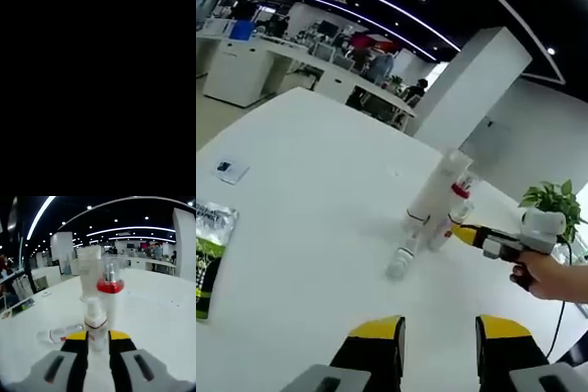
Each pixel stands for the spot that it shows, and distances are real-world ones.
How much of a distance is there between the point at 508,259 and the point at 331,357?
11.96 inches

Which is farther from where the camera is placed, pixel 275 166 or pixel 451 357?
pixel 275 166

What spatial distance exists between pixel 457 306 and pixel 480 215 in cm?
49.3

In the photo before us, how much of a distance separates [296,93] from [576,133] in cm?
304.7

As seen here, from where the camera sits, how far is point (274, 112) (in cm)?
53.6

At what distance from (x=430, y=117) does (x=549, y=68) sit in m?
2.067

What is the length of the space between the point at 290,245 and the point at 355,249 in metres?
0.101

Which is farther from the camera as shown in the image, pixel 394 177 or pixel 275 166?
pixel 394 177

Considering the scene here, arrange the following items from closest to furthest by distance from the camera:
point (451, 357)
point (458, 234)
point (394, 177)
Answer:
1. point (451, 357)
2. point (458, 234)
3. point (394, 177)

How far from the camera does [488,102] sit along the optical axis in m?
2.569

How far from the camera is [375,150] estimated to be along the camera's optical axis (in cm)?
69.8

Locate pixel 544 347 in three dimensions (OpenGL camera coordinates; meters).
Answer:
(0.325, -0.338, -0.293)

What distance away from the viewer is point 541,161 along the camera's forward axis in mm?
2331

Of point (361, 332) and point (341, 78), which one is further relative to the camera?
point (341, 78)

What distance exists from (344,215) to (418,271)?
15.9cm

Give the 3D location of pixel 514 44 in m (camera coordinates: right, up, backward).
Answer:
(1.481, 2.149, -2.025)

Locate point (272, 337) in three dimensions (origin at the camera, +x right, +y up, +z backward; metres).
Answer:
(-0.128, -0.130, -0.153)

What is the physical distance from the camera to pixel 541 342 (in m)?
0.303

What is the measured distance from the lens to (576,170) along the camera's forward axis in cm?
187.3

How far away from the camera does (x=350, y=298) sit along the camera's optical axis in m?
0.242

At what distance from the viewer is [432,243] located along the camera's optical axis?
0.415m

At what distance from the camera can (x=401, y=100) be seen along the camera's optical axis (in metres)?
2.970

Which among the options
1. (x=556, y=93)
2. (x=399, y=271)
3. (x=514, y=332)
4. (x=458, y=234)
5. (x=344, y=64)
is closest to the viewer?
(x=514, y=332)
